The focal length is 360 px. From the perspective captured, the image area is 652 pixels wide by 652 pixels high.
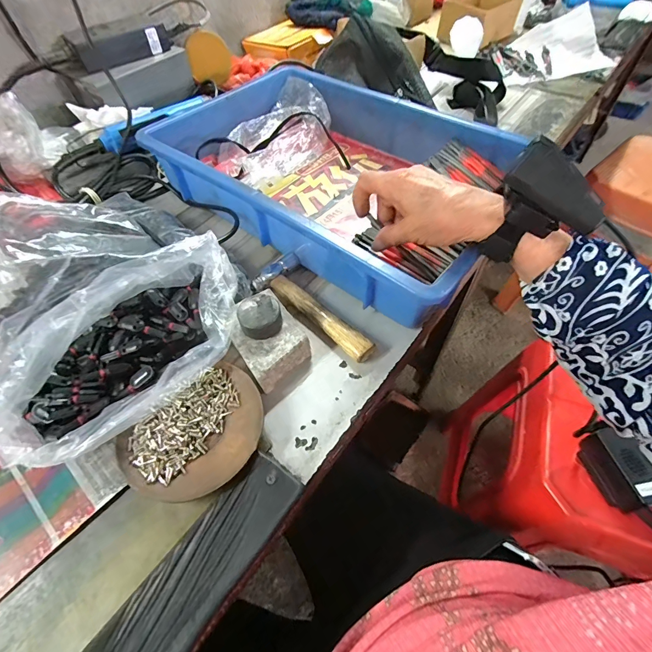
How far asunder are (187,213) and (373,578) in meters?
0.493

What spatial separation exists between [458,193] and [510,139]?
223 millimetres

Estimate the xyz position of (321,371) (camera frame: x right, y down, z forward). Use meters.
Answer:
(-0.004, 0.043, 0.336)

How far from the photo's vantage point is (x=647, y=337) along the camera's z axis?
0.812 ft

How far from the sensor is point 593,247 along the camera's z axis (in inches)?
10.22

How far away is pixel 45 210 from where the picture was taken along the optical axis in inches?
13.47

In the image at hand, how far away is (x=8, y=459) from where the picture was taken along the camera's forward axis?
0.813 ft

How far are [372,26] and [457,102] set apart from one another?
0.203 metres

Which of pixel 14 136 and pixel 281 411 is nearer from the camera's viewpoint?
pixel 281 411

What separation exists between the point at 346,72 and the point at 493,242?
46.7 cm

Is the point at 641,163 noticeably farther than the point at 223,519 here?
Yes

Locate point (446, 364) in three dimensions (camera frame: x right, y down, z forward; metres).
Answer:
(0.364, 0.115, 1.079)

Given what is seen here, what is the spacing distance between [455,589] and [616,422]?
19.9 cm

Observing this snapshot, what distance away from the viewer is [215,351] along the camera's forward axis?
31.3 cm

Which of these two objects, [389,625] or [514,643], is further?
[389,625]

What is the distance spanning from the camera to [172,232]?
15.92 inches

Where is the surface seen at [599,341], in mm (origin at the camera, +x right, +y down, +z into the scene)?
(210, 12, 274)

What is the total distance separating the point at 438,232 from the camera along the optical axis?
0.983ft

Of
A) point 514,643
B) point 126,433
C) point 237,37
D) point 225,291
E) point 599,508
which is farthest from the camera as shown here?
point 237,37

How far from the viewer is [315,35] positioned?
0.698m

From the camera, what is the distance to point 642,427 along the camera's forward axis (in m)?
0.278

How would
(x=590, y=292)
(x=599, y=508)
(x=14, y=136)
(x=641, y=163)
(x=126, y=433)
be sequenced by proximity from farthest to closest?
1. (x=641, y=163)
2. (x=14, y=136)
3. (x=599, y=508)
4. (x=126, y=433)
5. (x=590, y=292)

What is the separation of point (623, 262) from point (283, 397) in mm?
282
